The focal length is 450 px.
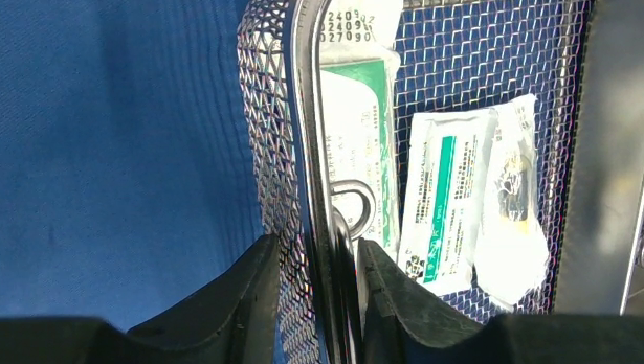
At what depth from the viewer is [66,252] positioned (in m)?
0.144

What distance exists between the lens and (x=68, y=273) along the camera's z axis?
0.146 m

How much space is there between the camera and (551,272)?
0.274 m

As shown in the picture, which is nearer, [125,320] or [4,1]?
[4,1]

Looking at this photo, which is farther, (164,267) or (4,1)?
(164,267)

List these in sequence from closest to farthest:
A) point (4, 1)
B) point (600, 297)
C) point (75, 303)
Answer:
point (4, 1), point (75, 303), point (600, 297)

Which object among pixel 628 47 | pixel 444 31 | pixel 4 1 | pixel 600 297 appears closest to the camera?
pixel 4 1

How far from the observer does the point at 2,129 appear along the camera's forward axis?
12.7 cm

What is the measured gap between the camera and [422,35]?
0.178 m

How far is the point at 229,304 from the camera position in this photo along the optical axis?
8.3 cm

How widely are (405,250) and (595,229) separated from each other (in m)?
0.123

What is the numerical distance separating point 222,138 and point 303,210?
5.3cm

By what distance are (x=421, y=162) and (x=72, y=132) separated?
0.127m

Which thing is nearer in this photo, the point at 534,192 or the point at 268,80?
the point at 268,80

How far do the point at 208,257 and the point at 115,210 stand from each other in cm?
3.8

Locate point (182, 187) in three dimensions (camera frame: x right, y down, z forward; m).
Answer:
(-0.048, 0.002, 0.156)

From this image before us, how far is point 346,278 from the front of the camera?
0.338 ft

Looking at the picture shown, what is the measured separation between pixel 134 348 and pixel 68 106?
0.123 metres

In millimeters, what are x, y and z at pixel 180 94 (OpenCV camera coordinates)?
(-46, -28, 147)

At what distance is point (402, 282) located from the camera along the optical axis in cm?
10.3

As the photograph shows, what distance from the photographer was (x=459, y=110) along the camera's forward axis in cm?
19.8

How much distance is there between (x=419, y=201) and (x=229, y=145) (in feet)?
0.281

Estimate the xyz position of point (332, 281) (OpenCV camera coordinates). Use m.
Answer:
(0.003, 0.027, 0.121)
